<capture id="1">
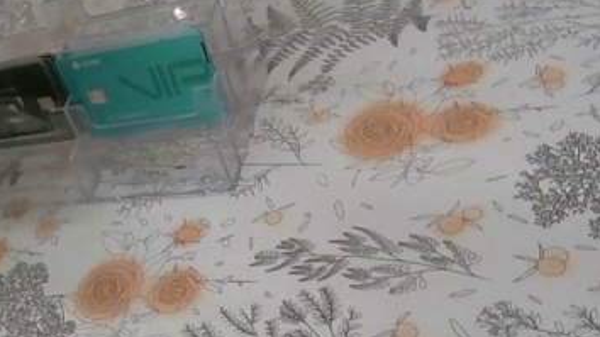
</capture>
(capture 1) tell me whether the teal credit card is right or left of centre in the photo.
Left.
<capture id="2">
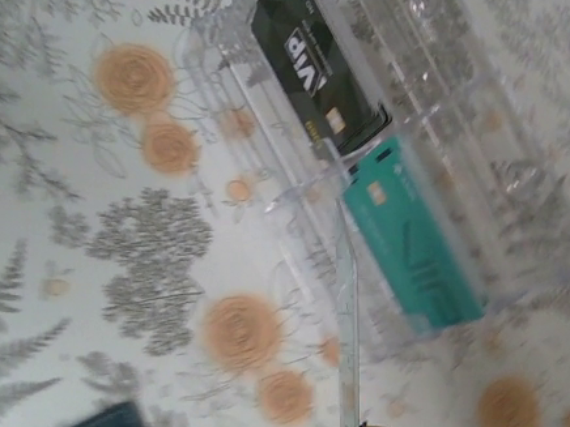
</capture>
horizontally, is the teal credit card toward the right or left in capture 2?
Right.
